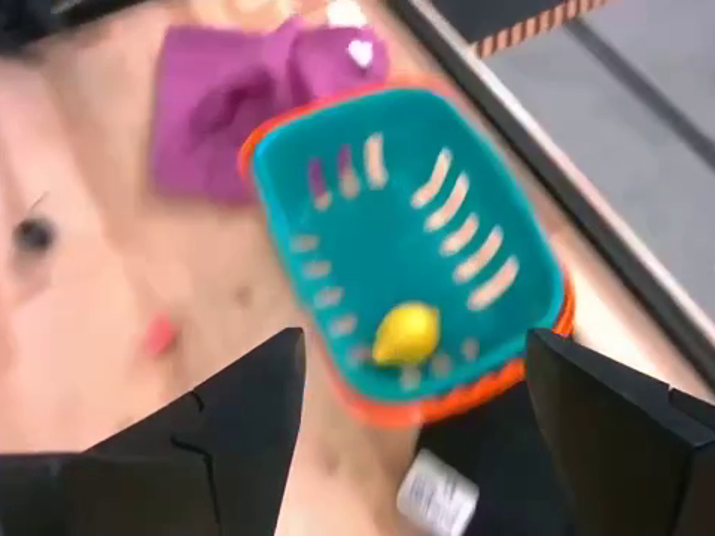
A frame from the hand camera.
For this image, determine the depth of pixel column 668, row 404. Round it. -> Estimated at 7 centimetres.
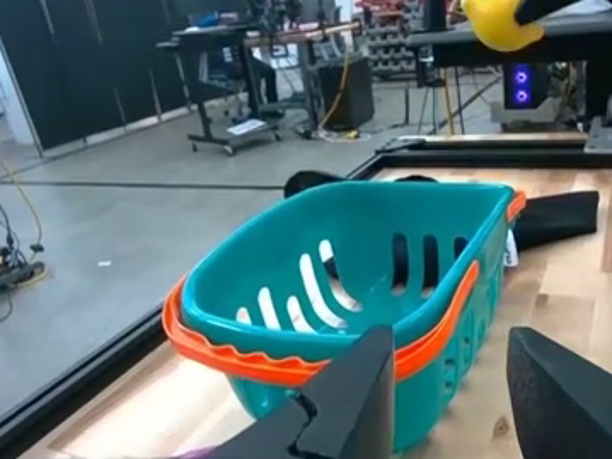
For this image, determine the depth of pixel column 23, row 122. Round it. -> Estimated at 530 centimetres.
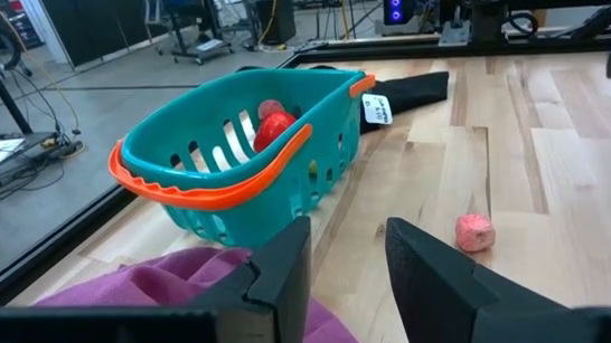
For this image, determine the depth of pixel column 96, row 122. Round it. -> Estimated at 336 centimetres.
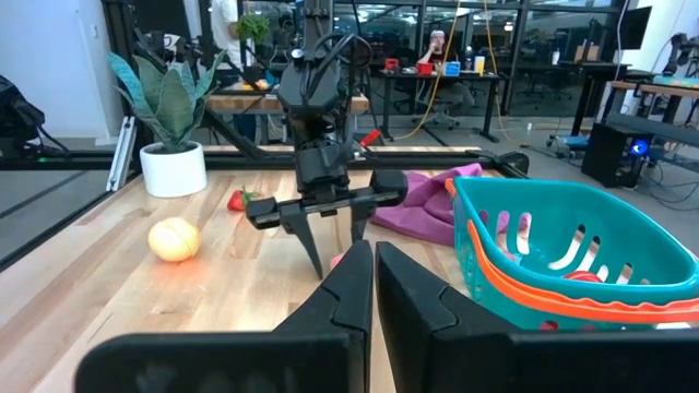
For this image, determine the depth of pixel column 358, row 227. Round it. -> Estimated at 40 centimetres.
